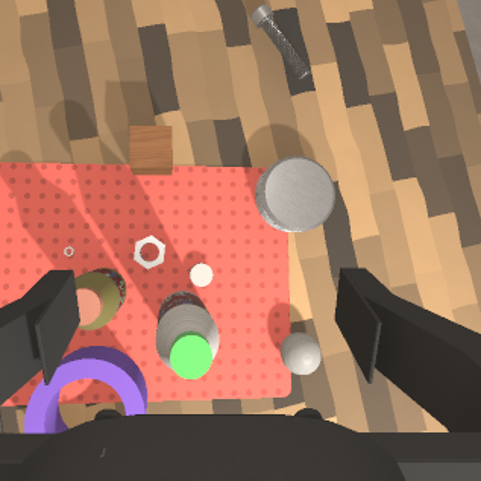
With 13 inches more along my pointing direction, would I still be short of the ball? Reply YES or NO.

NO.

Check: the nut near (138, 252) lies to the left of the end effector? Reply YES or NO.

YES.

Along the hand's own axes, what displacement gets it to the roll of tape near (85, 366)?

4.5 inches to the left, 7.7 inches down, 7.2 inches forward.

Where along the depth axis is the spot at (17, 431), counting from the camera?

15.8 inches.

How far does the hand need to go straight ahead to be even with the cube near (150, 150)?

11.0 inches.

